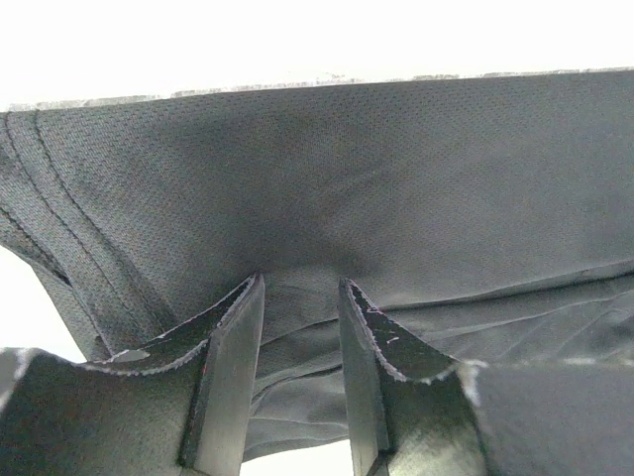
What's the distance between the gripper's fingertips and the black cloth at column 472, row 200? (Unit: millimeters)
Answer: Roughly 75 mm.
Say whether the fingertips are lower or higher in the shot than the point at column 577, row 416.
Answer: Higher.
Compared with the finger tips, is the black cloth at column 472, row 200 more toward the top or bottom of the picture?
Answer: Top.
